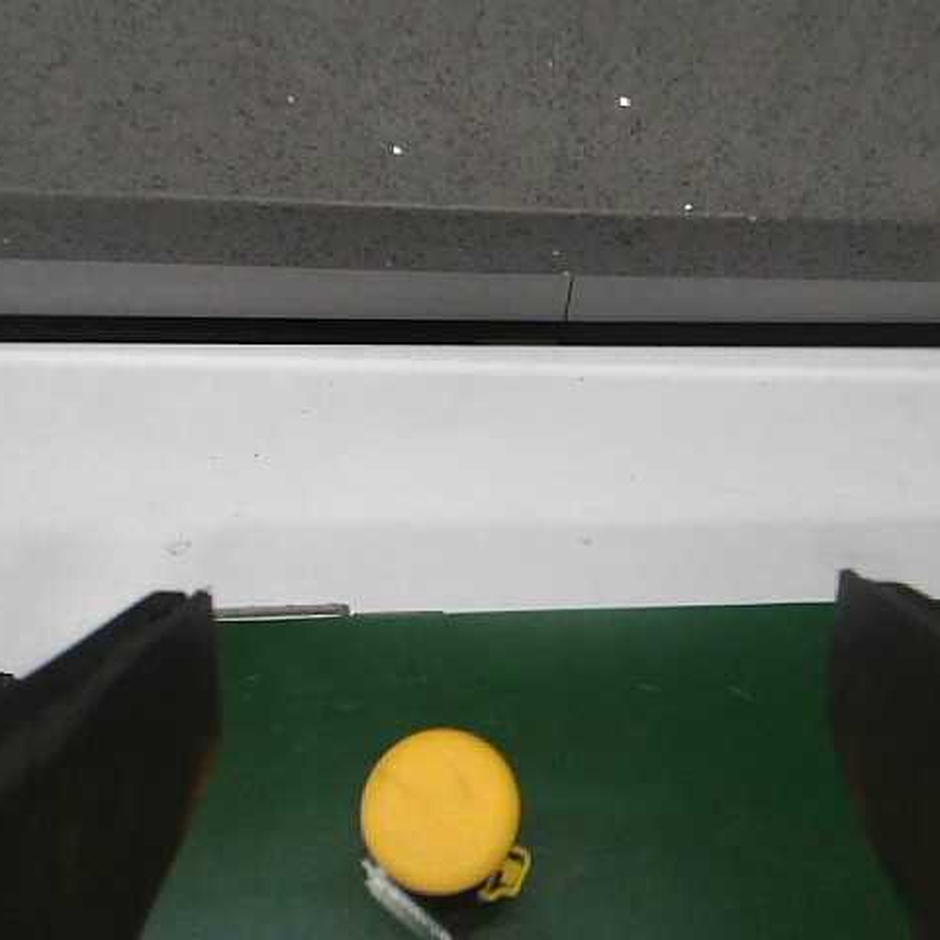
[INFO] the yellow button grasp width: 43 millimetres
[INFO] depth of the yellow button: 258 millimetres
